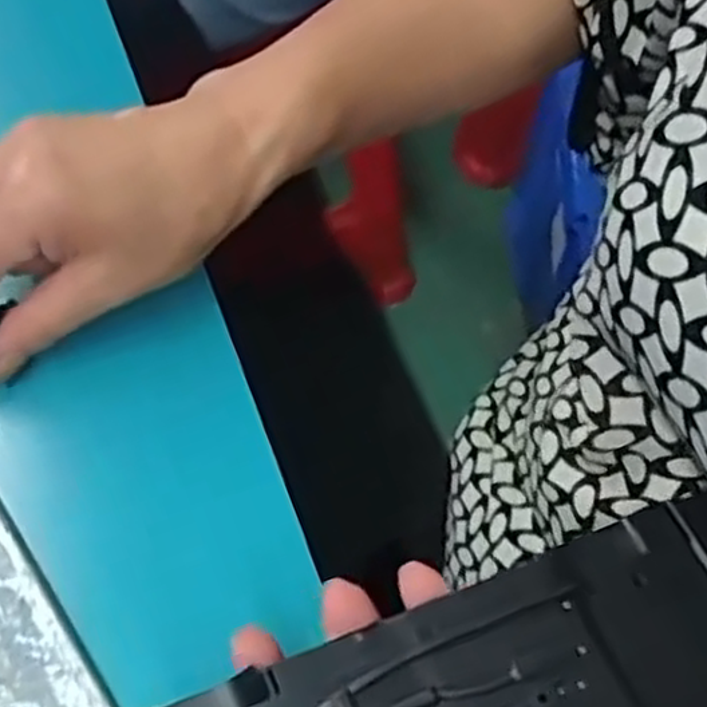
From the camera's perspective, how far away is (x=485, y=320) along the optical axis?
1.274m

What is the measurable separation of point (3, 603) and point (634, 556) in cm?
19.5

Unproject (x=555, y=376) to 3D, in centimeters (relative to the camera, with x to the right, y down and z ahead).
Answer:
(7.3, 0.9, 35.7)

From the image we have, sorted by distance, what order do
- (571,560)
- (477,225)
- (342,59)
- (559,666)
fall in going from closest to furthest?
(559,666), (571,560), (342,59), (477,225)

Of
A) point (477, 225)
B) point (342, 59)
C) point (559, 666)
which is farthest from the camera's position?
point (477, 225)

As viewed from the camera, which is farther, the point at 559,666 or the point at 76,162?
the point at 76,162

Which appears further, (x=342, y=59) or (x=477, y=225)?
(x=477, y=225)

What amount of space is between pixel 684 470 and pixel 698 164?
0.346ft

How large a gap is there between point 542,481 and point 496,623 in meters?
0.087

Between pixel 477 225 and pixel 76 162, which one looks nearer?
pixel 76 162

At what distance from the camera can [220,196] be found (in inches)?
12.42

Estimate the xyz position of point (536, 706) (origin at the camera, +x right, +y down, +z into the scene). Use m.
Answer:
(0.046, 0.091, 0.243)

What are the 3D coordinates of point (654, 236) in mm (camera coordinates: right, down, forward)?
(75, -29, 246)

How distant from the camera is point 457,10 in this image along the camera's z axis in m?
0.344

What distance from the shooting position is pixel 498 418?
0.410 meters

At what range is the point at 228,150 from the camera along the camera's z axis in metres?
0.317

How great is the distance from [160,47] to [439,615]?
63.3cm

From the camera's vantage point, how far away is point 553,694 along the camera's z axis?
0.803 feet

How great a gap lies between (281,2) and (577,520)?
616 mm

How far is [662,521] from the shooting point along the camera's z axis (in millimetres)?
286

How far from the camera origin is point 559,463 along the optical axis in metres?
0.327

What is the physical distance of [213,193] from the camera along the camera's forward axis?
315 millimetres

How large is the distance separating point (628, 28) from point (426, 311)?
92.6 cm
